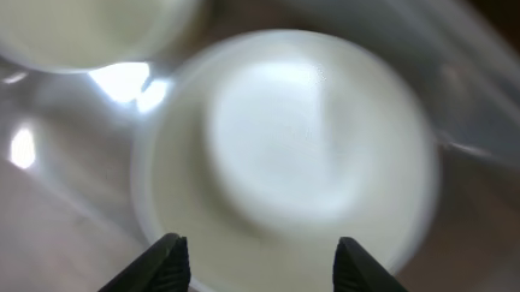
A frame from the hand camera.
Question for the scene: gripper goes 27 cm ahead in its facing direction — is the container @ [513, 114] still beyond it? no
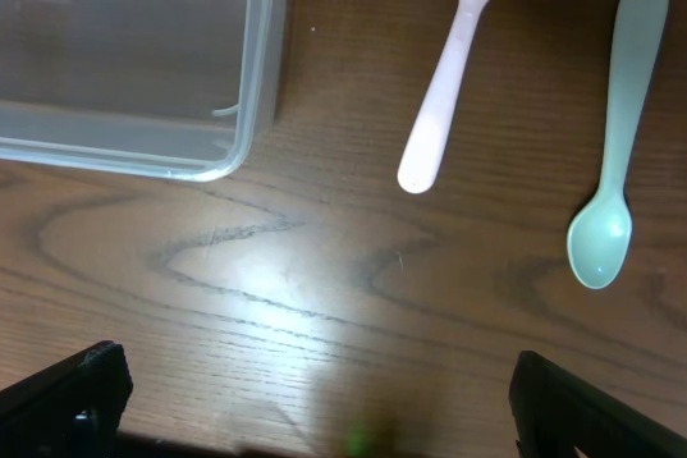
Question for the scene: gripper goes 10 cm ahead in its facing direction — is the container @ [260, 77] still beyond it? yes
